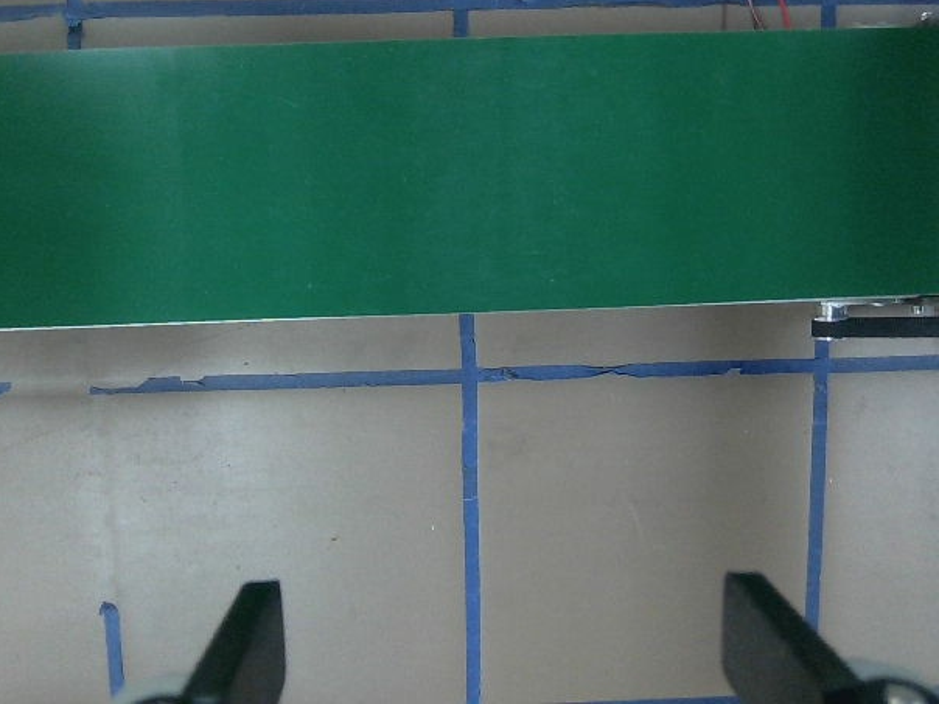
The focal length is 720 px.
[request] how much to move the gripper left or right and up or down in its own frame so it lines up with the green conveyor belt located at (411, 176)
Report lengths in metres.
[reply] You'd move 0.031 metres to the left and 0.116 metres up.
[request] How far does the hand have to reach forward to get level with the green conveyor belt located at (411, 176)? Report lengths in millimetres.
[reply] That'd be 255 millimetres.
